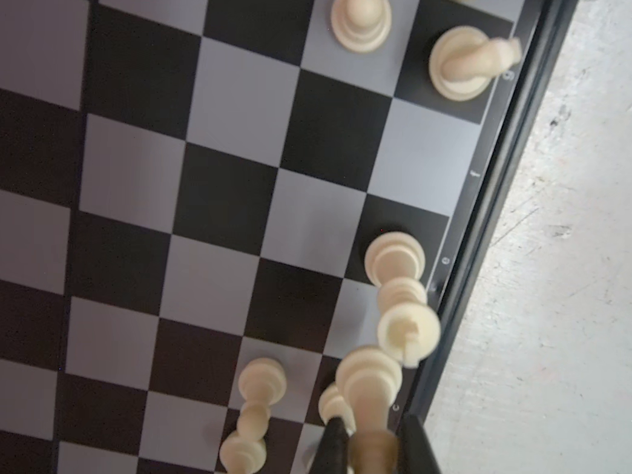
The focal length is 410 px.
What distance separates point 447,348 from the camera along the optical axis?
0.441 feet

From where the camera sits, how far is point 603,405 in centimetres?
16.3

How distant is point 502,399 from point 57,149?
18.0cm

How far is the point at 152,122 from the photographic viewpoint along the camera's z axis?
0.121 metres

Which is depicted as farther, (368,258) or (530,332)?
(530,332)

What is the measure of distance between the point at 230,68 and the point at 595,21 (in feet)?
0.382

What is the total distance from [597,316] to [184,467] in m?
0.167

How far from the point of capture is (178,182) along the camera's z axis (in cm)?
12.6

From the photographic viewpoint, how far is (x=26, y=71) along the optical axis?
0.394 feet

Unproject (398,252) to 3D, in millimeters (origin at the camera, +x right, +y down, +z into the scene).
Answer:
(25, 4, 118)

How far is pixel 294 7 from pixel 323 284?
7.7 centimetres

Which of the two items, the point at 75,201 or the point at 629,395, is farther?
the point at 629,395

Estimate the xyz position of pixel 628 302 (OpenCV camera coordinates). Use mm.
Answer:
(124, 24, 148)

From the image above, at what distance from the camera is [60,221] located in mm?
133

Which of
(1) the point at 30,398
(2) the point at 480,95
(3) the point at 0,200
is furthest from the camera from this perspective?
(1) the point at 30,398

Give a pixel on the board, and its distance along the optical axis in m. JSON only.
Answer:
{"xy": [34, 172], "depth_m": 0.129}

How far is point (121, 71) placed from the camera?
0.118m

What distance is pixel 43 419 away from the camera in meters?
0.157
